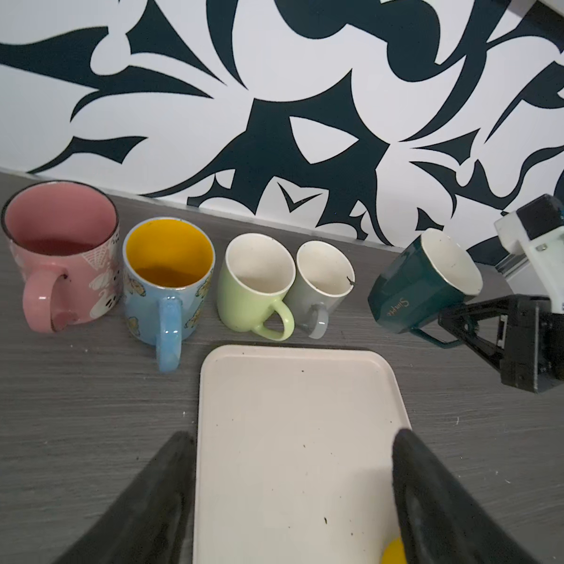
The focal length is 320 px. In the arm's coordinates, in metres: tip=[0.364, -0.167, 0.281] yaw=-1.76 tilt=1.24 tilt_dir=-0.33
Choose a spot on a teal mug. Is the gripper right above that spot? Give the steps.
Teal mug: pixel (421, 283)
Spot straight below the gripper: (175, 540)
Error right in the image ≈ 0.185 m
Error up in the image ≈ 0.186 m
Image right, in the arm's axes = (cos(yaw), sin(yaw)) = (cos(-1.76), sin(-1.76)) = (-0.188, -0.982)
Image up, in the arm's axes = (-sin(yaw), cos(yaw)) = (0.982, -0.188)
Move = error right × image right + error up × image up = 0.185 × (-0.188, -0.982) + 0.186 × (0.982, -0.188) = (0.148, -0.217) m
Goal = tip + move = (0.364, -0.167) + (0.148, -0.217) = (0.512, -0.384) m
Length of the move = √(0.148² + (-0.217)²) = 0.263 m
Lined up (within 0.02 m)? 0.263 ≥ 0.02, so no
